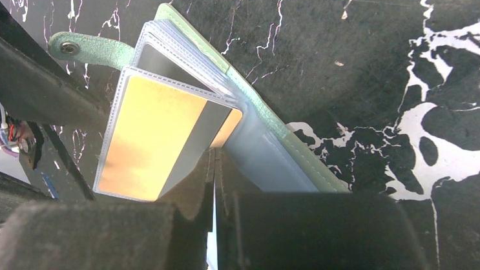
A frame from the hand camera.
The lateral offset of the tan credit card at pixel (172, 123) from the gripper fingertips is 1.5 cm left.
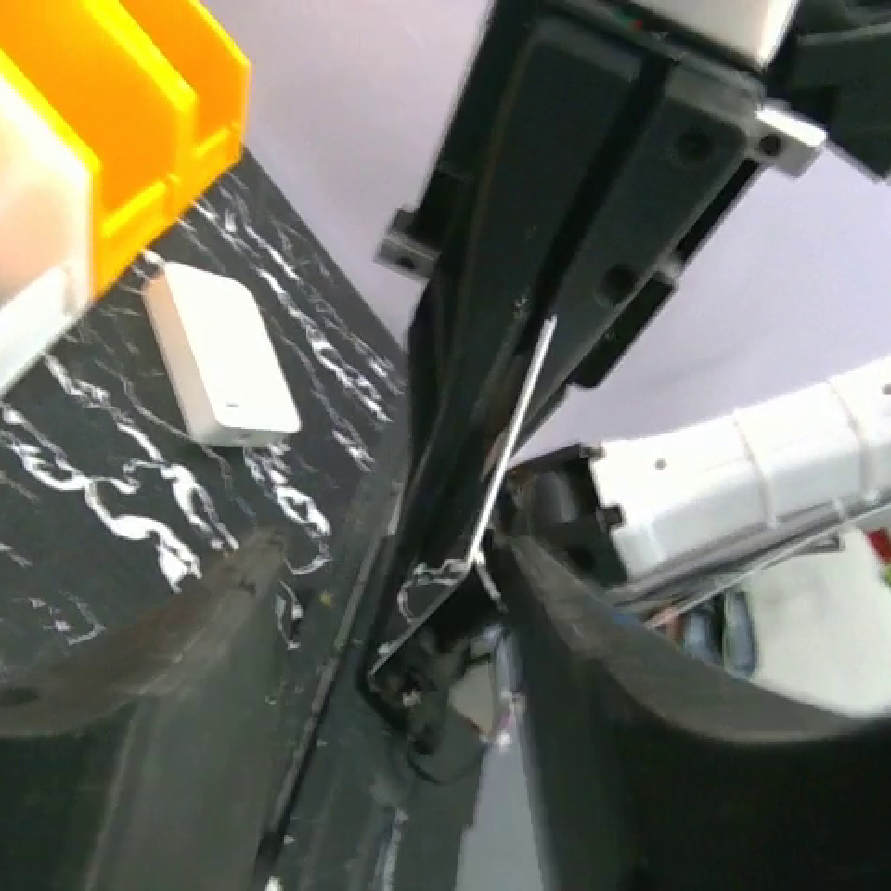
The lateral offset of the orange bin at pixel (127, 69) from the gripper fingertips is 13.9 cm left.
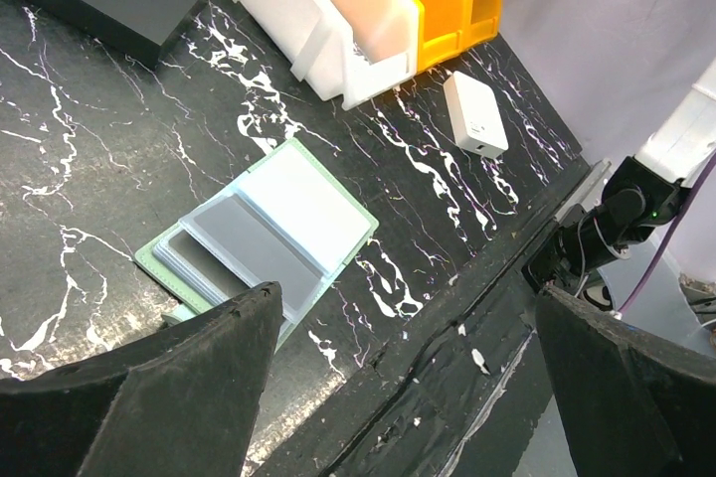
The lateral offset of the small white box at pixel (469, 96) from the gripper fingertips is 7.1 cm right.
